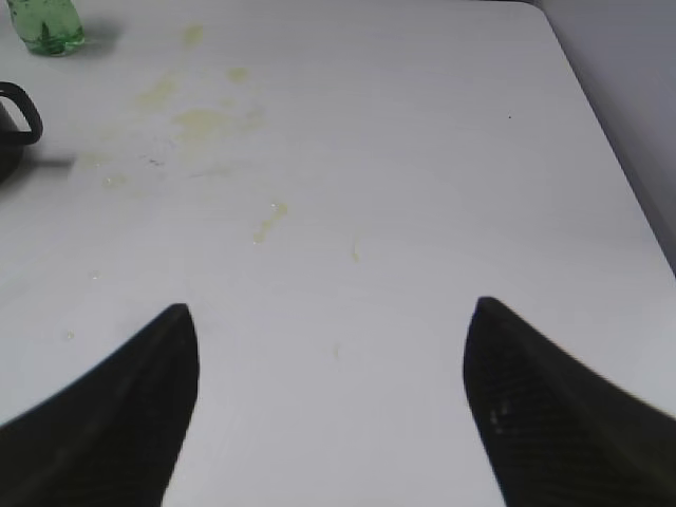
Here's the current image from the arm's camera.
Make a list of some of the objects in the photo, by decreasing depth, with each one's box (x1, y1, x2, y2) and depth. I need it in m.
- green glass: [7, 0, 84, 56], 0.508 m
- black mug: [0, 81, 43, 182], 0.404 m

